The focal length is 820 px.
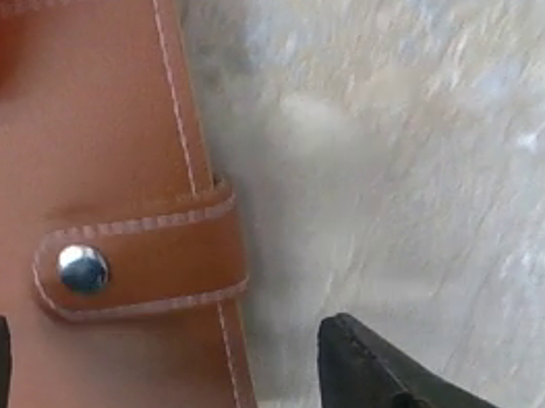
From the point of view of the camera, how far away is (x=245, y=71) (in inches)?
6.15

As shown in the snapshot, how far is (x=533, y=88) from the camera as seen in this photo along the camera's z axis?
0.152m

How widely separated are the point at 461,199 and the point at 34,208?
8.1 cm

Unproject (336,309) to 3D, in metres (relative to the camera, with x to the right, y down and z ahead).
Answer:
(0.013, 0.022, 0.170)

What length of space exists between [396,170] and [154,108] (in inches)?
1.90

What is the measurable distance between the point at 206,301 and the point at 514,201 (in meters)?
0.061

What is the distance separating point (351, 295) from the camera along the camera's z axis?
16.9 centimetres

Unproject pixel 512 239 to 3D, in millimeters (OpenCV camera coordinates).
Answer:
(45, 7, 161)

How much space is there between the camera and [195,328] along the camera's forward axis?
0.505ft

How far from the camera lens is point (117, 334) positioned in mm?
156

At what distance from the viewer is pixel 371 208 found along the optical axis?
6.38 inches

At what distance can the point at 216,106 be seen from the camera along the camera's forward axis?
0.522 feet

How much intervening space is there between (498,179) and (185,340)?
6.6 centimetres

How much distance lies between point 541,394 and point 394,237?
0.045 meters

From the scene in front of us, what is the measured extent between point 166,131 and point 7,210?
0.116 feet

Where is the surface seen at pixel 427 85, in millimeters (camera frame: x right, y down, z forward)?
(28, -21, 154)

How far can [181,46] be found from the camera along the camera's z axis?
14.1 cm

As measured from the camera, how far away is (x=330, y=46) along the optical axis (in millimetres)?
153
